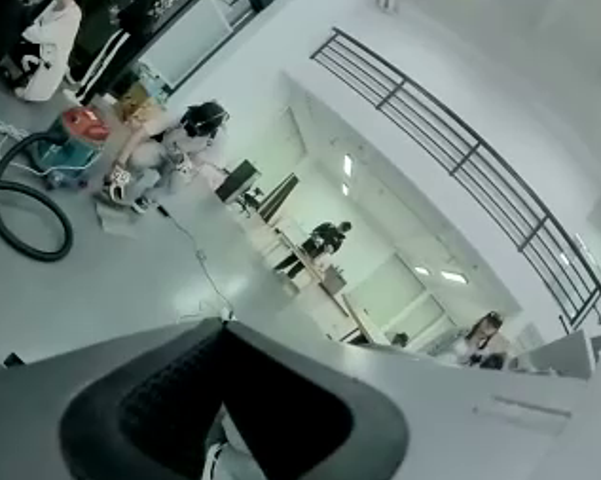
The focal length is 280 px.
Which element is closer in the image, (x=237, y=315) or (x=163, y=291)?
(x=163, y=291)

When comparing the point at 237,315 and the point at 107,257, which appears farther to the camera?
the point at 237,315

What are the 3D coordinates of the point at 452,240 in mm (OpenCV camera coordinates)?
(2500, 60, 4755)

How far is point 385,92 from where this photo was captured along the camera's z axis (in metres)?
4.51

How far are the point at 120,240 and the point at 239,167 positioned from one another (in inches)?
189.45

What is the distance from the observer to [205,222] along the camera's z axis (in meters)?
3.27

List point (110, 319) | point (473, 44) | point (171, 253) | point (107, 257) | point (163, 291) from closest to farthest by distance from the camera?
point (110, 319) → point (107, 257) → point (163, 291) → point (171, 253) → point (473, 44)

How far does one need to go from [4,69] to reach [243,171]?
16.595 feet

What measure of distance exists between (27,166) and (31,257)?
23.71 inches

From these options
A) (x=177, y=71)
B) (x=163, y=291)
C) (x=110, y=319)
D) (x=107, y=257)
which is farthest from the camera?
(x=177, y=71)

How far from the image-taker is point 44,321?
757 millimetres

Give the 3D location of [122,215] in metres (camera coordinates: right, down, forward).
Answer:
(-1.188, -0.133, 1.677)

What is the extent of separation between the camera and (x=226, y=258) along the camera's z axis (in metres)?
3.06

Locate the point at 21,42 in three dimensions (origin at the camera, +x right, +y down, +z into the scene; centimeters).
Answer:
(-167.8, -118.9, 94.0)

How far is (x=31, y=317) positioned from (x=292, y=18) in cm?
493.4

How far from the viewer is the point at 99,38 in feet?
6.97

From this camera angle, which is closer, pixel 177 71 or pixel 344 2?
pixel 177 71

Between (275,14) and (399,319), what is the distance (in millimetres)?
8160

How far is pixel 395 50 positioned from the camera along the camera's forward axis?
4.51 meters

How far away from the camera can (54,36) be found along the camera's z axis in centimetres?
107.7

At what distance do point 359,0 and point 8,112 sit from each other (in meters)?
5.93

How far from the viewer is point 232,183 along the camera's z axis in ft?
19.57

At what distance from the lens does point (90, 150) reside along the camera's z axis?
3.894 feet
